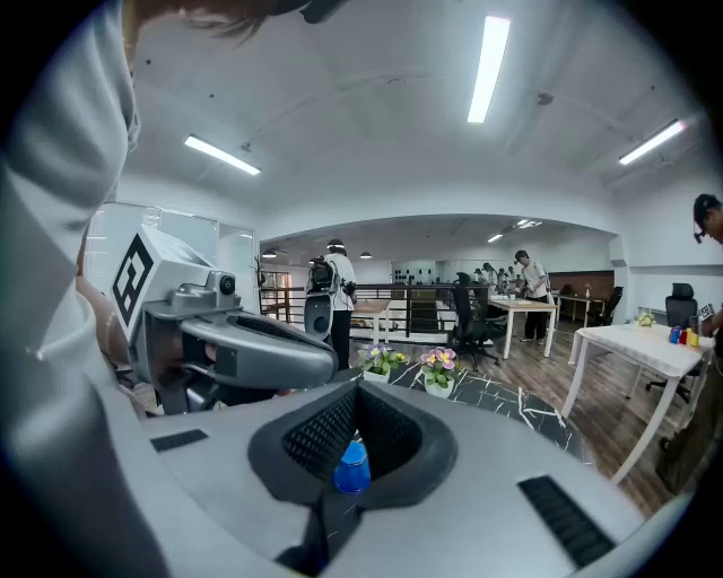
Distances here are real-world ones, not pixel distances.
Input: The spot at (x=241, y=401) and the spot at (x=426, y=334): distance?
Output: 10.2 ft
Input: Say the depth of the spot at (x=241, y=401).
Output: 0.4 ft
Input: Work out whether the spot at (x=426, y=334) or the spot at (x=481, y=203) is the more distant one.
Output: the spot at (x=426, y=334)
